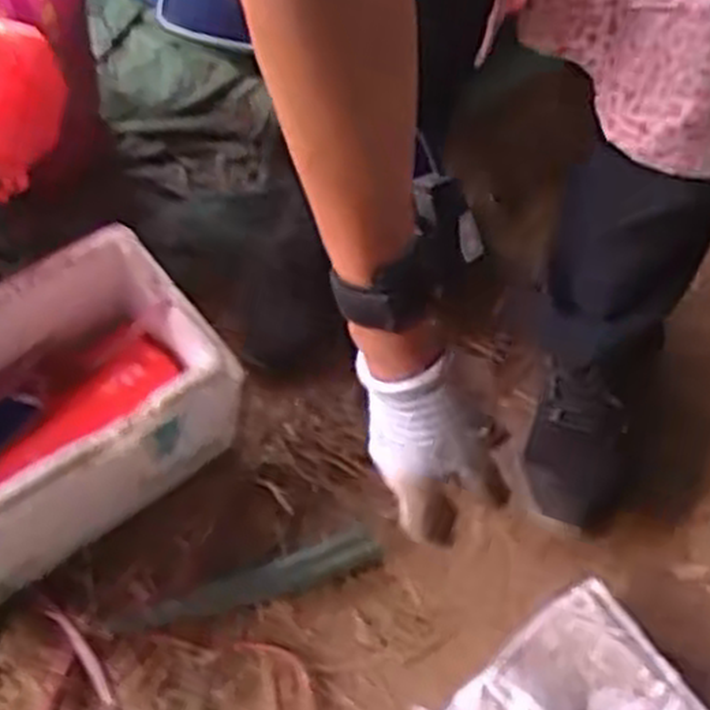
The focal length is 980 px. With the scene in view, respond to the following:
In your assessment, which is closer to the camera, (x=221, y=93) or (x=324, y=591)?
(x=324, y=591)

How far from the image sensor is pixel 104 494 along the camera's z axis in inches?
29.17

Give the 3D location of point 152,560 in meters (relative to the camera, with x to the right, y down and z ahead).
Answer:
(-0.167, 0.168, 0.801)

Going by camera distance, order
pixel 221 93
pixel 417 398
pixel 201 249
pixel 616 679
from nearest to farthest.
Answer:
pixel 417 398
pixel 616 679
pixel 201 249
pixel 221 93

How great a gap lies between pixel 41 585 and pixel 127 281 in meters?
0.26

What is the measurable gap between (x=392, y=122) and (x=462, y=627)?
1.628ft

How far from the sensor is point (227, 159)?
1.01 m

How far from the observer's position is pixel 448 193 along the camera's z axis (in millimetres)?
520

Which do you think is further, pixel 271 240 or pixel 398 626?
pixel 271 240

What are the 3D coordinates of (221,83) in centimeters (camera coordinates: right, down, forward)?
(-14.7, -30.0, 106.0)

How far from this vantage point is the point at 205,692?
77.6cm

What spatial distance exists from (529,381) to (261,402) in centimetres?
25.4

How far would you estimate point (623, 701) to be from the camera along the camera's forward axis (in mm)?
761

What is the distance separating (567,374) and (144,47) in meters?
0.59

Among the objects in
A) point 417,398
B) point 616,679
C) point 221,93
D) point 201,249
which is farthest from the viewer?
point 221,93

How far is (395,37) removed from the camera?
1.411ft

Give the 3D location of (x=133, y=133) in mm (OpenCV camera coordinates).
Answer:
(-231, -231, 994)

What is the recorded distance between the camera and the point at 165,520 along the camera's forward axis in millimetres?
816

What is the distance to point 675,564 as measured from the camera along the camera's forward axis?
0.85 m

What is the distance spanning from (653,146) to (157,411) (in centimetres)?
38.3

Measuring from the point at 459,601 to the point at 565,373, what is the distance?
20.8cm

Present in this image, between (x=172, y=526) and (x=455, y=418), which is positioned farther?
(x=172, y=526)

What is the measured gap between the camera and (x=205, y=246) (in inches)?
37.78
